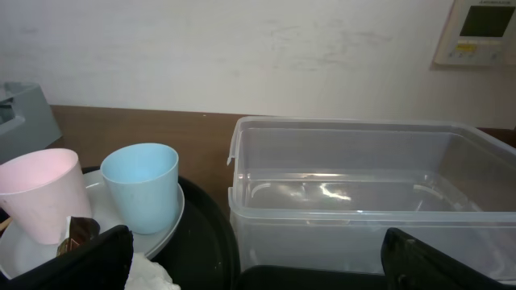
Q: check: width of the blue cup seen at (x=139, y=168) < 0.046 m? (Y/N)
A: N
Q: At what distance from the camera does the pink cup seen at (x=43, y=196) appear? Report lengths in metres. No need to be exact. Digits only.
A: 0.24
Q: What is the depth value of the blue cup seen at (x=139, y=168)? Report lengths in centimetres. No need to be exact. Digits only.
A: 30
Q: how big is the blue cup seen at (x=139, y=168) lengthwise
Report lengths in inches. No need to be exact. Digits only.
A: 4
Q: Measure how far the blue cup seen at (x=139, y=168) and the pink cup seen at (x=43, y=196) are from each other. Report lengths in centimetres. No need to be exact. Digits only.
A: 9
